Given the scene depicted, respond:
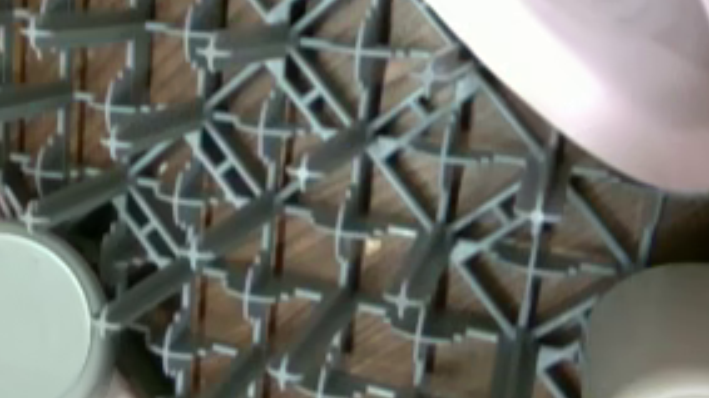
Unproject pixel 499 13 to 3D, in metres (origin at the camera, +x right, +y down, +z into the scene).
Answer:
(0.049, -0.065, 0.298)

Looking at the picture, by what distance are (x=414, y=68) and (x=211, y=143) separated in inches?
3.84

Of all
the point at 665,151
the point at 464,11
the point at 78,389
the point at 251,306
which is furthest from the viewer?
the point at 251,306

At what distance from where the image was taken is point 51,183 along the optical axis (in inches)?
15.12

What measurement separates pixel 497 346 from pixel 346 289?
0.07 meters

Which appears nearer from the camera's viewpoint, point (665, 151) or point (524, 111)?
point (665, 151)

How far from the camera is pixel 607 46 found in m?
0.27

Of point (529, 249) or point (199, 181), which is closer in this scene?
point (529, 249)

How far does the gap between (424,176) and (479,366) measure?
0.08 meters

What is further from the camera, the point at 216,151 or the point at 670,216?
the point at 216,151

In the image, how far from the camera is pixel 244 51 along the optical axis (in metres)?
0.31

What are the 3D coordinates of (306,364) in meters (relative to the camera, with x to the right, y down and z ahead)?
(-0.019, 0.062, 0.312)

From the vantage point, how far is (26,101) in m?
0.35

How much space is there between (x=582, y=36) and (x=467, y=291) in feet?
0.41

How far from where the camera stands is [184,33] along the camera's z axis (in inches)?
13.29

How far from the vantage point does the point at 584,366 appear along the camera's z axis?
299 mm

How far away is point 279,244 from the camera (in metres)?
0.38

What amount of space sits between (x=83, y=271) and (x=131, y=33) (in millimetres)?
109

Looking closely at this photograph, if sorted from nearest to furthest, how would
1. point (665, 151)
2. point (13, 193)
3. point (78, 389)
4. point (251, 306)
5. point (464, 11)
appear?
point (665, 151), point (464, 11), point (78, 389), point (251, 306), point (13, 193)

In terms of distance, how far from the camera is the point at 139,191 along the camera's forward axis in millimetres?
381

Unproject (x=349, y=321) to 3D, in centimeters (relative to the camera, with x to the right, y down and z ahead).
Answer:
(-0.4, 5.5, 37.5)

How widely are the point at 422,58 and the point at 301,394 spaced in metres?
0.17

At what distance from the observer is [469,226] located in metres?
0.35
